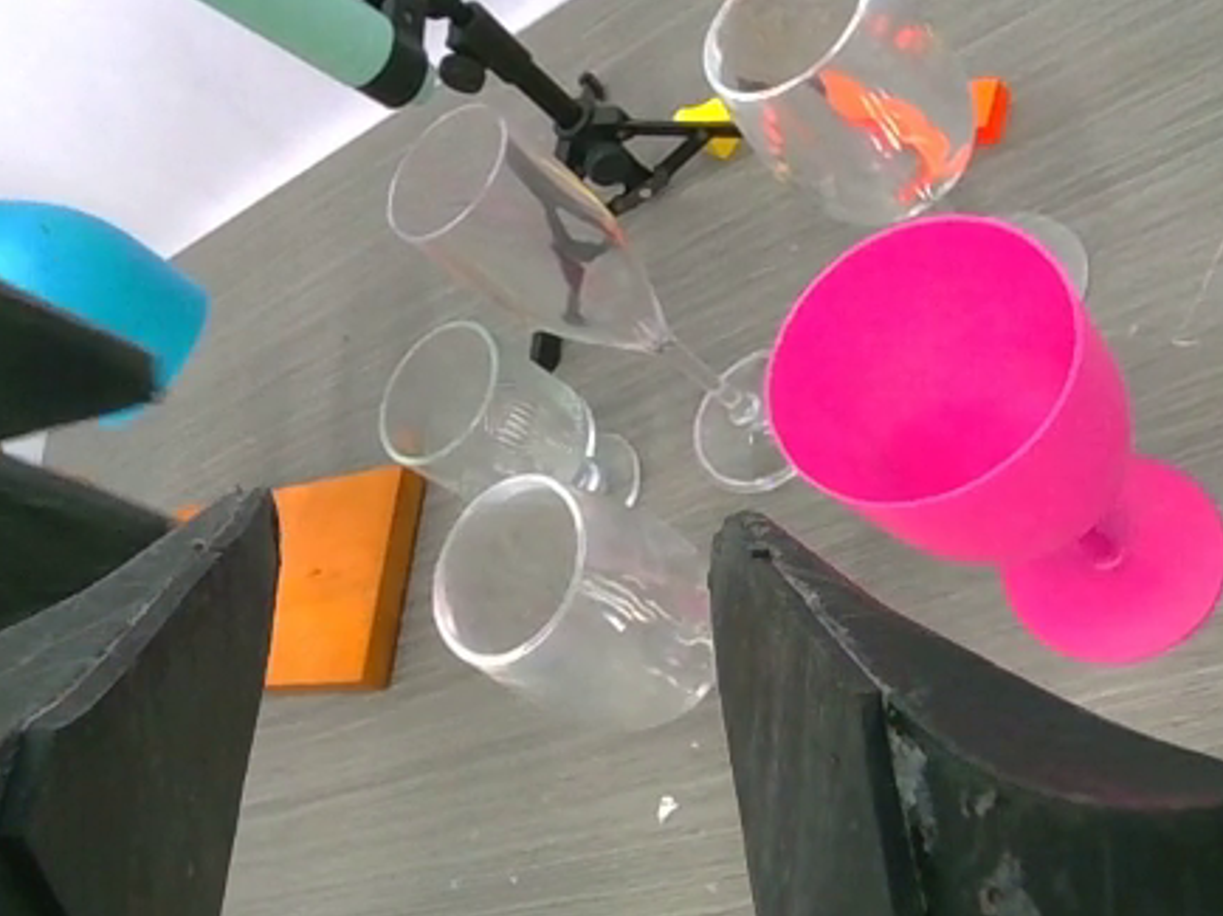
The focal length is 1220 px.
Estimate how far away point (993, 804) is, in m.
0.06
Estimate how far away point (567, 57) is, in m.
0.76
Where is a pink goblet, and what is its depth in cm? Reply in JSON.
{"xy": [948, 390], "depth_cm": 37.1}
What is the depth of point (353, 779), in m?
0.62
